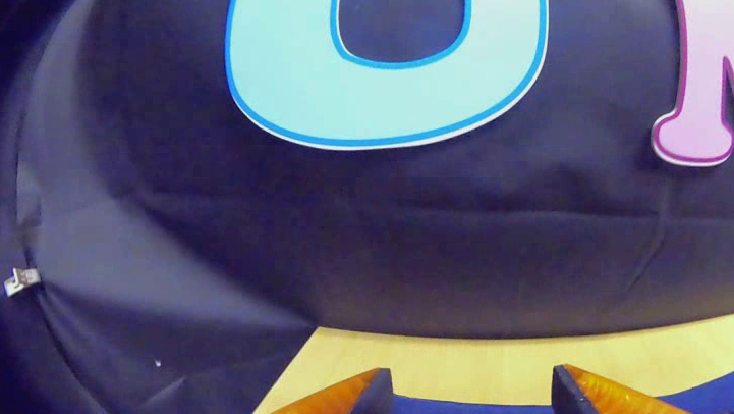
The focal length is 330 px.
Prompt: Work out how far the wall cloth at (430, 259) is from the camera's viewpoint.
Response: 35.6 cm

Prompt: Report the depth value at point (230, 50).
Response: 27.8 cm

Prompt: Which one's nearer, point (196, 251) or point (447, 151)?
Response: Point (447, 151)

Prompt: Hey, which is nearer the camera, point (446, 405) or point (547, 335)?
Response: Point (446, 405)

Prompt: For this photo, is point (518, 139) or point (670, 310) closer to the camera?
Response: Point (518, 139)

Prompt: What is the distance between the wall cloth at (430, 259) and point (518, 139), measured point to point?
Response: 17.8 cm

